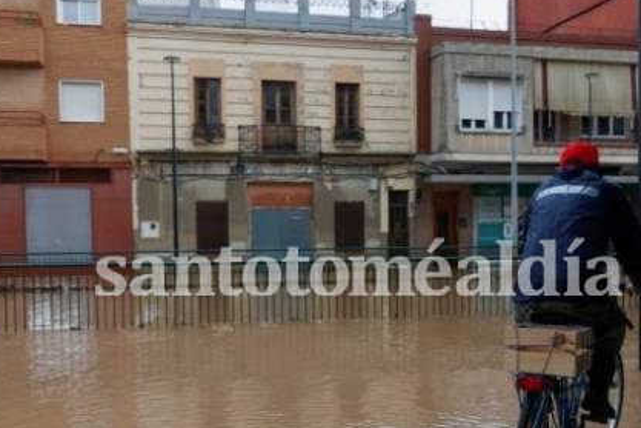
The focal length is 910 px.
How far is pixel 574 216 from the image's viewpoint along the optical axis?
14.3 feet

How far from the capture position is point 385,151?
27079 mm

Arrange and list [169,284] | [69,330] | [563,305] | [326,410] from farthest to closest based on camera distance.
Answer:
[169,284], [69,330], [326,410], [563,305]

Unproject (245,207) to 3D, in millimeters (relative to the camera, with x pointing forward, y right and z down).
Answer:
(26060, -2139, -186)

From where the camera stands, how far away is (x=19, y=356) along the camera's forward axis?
9.52 metres

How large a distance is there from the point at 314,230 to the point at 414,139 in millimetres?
4092

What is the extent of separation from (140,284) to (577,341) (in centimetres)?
1100

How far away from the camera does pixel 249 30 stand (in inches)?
1028

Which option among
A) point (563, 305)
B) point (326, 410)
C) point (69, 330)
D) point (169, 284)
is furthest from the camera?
point (169, 284)

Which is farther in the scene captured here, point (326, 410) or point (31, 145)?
point (31, 145)

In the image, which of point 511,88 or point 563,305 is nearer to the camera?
point 563,305

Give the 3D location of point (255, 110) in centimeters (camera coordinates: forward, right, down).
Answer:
(2625, -183, -295)

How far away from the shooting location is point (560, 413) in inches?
168

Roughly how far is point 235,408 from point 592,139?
2374 centimetres

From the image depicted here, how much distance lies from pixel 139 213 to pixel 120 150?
1.80m

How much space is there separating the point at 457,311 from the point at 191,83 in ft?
49.3

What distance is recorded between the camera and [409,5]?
27.1 metres

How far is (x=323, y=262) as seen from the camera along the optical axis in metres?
13.0

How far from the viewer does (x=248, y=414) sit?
6681mm

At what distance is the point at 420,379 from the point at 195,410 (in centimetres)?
217

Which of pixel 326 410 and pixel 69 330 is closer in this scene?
pixel 326 410

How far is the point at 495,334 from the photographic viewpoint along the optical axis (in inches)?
418

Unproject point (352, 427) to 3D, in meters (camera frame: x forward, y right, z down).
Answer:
(6.26, 0.23, 1.49)
